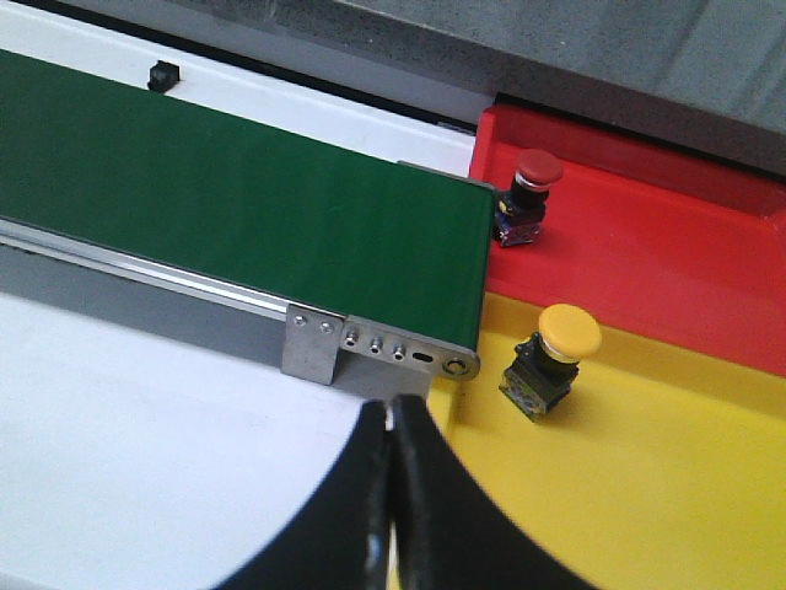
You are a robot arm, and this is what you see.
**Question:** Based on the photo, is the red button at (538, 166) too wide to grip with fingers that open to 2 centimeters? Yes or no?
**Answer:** Yes.

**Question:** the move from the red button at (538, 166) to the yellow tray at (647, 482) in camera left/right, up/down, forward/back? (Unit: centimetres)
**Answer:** Right: 4.9 centimeters, down: 21.3 centimeters, back: 7.8 centimeters.

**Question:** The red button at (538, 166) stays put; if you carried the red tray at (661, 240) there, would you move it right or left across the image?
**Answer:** Left.

